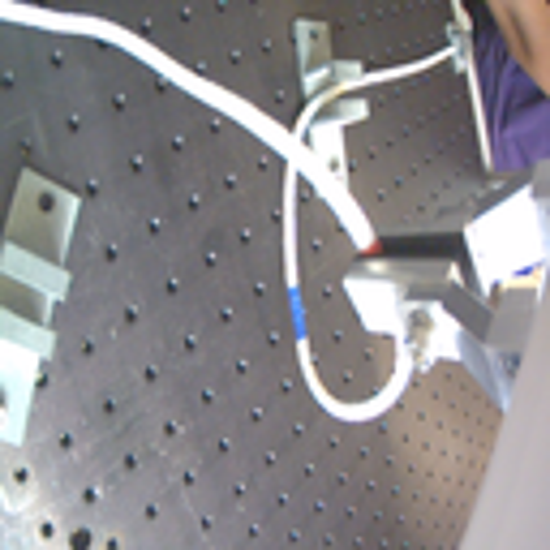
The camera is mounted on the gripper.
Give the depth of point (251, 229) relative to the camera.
25.5 centimeters
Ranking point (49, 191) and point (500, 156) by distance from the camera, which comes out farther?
point (500, 156)
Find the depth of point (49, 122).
18.6 centimeters
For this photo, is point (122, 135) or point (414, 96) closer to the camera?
point (122, 135)
